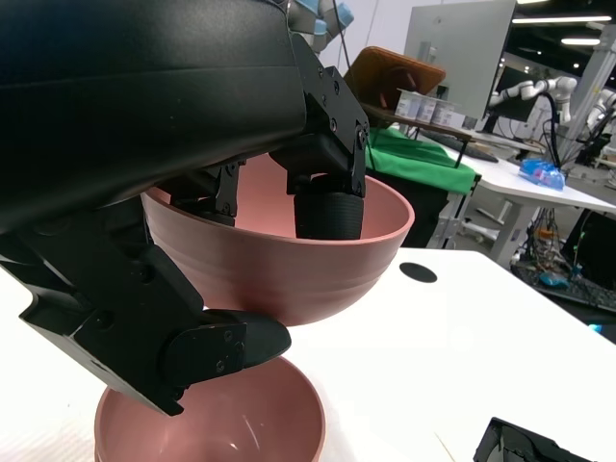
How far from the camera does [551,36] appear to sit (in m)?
3.879

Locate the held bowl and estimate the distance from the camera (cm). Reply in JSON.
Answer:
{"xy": [288, 261], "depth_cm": 12.1}

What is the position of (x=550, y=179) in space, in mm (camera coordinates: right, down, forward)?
(838, -183, 1339)

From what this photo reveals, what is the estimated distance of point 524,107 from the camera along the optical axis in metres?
2.976

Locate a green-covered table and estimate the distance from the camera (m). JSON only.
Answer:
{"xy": [424, 169], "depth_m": 0.982}

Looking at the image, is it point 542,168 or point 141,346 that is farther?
point 542,168

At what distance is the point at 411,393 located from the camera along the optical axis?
1.159 feet

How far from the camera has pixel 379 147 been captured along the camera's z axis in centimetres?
102.0

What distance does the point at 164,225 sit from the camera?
12.8cm

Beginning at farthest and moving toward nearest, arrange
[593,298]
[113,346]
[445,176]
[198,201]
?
[593,298], [445,176], [198,201], [113,346]

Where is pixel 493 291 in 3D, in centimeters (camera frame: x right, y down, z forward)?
(28.3, 9.4, 59.8)

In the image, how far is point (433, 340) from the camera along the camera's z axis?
17.28 inches

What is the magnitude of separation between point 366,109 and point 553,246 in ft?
9.098

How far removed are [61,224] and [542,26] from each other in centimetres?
505.0

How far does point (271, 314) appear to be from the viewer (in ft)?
0.449

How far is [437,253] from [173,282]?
2.150 feet

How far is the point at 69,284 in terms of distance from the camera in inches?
2.84

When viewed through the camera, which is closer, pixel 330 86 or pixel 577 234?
pixel 330 86

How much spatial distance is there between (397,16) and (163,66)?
2203 mm
